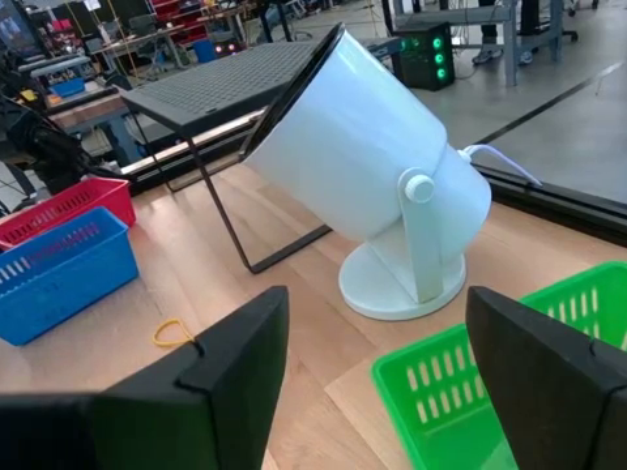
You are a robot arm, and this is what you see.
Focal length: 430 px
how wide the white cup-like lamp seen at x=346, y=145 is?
3.8 inches
